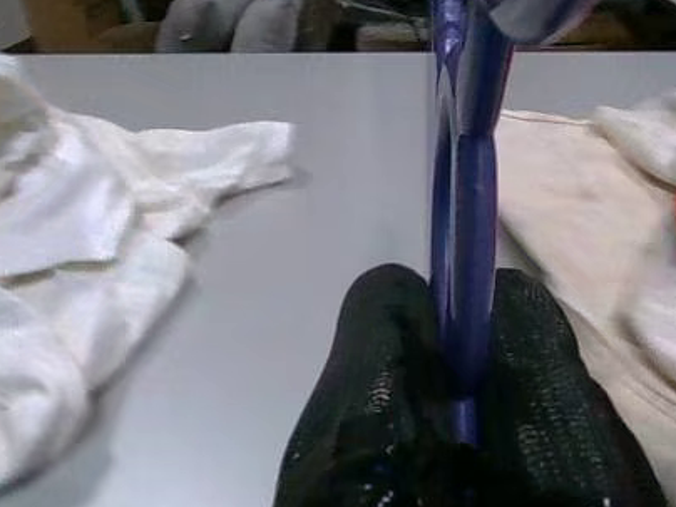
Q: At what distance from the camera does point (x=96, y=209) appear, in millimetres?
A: 368
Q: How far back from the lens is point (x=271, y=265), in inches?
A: 15.8
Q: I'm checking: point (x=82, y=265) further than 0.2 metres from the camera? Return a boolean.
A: True
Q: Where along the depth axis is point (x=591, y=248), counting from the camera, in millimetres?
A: 375
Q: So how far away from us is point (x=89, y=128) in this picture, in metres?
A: 0.480
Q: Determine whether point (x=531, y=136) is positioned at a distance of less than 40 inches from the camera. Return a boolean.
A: True
